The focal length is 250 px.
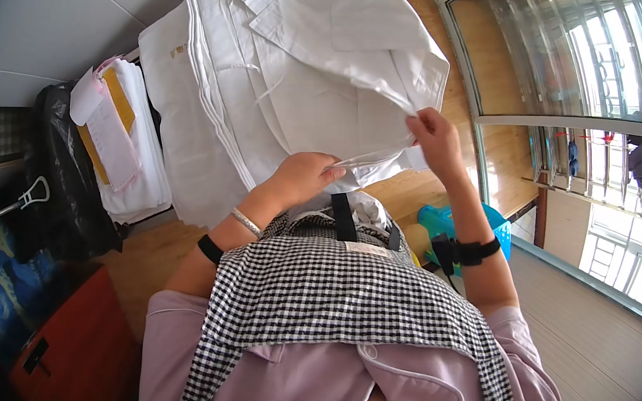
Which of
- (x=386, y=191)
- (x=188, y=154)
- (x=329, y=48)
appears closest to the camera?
(x=329, y=48)

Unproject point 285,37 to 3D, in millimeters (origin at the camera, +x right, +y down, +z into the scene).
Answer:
(-75, -318, 413)

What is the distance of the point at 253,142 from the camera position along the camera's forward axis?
0.463m

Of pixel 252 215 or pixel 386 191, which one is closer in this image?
pixel 252 215

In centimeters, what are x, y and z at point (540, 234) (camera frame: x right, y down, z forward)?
(214.5, 40.9, 174.4)

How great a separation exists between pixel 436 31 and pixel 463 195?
1.526 m

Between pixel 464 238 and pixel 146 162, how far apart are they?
604 millimetres

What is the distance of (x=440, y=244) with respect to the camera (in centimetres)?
37.3

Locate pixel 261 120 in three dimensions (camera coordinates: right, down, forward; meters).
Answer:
(-0.115, -0.150, 0.449)

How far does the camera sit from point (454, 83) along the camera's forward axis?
1315mm

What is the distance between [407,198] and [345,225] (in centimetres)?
116.1

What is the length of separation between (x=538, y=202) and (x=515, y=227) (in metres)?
0.403

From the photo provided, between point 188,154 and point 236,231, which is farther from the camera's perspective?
point 188,154

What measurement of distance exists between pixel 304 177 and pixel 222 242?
152 mm

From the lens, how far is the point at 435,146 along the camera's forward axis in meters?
0.326

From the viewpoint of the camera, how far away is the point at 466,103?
134.3 cm

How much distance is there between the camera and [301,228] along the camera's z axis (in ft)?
1.526

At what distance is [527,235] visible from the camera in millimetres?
1703

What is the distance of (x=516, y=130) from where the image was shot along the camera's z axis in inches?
61.24

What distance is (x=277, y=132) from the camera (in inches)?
17.81

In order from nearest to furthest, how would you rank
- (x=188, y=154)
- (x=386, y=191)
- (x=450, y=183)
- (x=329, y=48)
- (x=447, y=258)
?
(x=450, y=183) → (x=447, y=258) → (x=329, y=48) → (x=188, y=154) → (x=386, y=191)

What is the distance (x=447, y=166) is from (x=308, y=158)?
8.26 inches

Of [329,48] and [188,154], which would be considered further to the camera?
[188,154]
